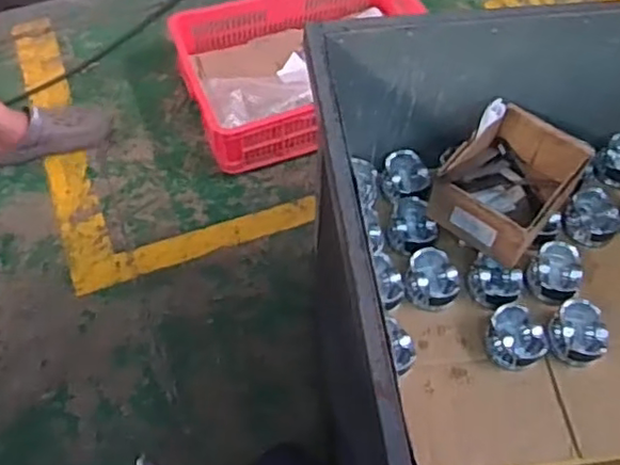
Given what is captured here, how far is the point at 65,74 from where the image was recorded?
1.702m

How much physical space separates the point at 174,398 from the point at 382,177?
56.0 centimetres

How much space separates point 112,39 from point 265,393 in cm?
105.9

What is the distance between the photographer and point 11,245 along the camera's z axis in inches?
54.84

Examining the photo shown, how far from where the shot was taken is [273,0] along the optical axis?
169.4 cm

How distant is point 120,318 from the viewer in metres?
1.316

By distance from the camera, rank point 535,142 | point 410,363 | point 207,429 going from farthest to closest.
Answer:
point 207,429, point 535,142, point 410,363

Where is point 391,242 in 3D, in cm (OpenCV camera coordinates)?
(12.3, 1.5, 100.0)

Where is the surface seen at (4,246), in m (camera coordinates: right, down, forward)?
(-0.640, 0.030, 1.388)

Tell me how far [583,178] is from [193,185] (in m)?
0.844

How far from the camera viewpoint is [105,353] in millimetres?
1277

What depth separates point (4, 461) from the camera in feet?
3.799

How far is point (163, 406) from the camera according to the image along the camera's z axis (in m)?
1.230

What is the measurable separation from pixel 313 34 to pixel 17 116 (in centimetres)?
89.3

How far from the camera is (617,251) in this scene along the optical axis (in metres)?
1.127

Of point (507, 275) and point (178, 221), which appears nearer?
point (507, 275)

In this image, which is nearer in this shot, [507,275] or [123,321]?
[507,275]

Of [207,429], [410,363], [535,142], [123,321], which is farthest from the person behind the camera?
[123,321]

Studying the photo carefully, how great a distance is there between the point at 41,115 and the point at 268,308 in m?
0.673

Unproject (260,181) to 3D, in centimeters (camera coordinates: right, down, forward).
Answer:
(-11.4, -11.7, 153.2)

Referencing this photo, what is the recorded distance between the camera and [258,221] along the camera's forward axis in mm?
1465

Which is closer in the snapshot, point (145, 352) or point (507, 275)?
point (507, 275)

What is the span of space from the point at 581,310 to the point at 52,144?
3.841ft
